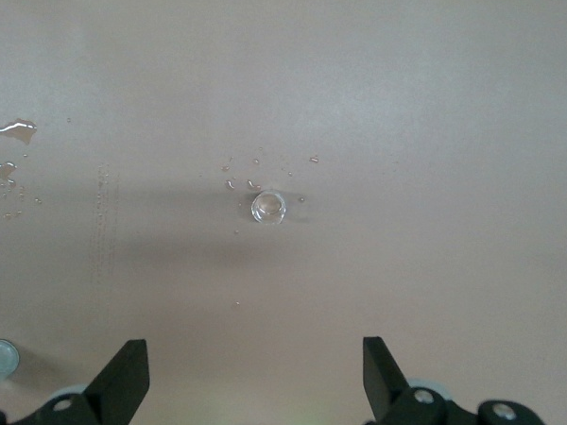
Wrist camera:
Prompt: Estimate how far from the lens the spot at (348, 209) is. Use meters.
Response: 0.619 m

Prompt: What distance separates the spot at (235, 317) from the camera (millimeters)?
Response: 657 mm

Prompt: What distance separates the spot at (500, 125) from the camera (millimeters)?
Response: 593 mm

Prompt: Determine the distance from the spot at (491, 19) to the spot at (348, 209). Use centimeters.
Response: 37.0 cm

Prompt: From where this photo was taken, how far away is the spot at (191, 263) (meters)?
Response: 0.637 m

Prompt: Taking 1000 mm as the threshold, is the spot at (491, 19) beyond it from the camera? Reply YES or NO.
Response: NO

